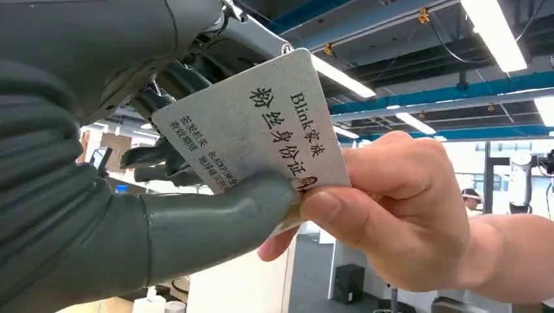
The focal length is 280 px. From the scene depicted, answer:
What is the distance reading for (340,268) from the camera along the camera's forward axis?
2.539 metres

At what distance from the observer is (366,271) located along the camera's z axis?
2.628 meters

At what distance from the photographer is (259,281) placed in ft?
1.588

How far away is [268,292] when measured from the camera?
49.6 cm

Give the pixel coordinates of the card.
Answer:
[255,134]
